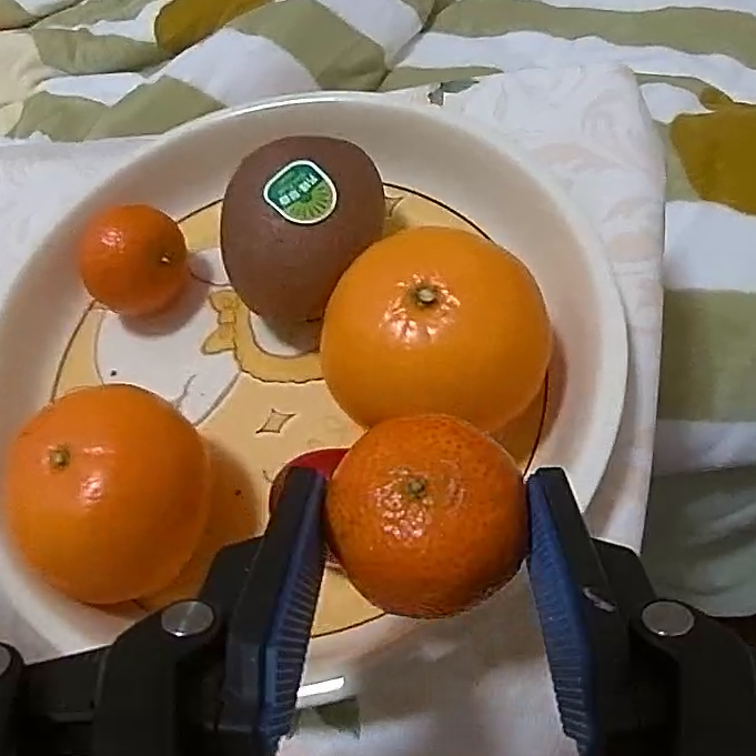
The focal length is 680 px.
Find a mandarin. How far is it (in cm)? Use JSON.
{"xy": [424, 530], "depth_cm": 10.3}
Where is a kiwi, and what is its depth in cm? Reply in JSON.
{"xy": [301, 238], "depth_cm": 18.9}
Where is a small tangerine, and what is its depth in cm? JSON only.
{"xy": [132, 259], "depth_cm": 20.3}
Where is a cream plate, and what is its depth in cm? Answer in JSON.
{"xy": [27, 286], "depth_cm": 20.8}
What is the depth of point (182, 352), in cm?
21.6
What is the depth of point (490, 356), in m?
0.156
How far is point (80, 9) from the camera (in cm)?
76.3
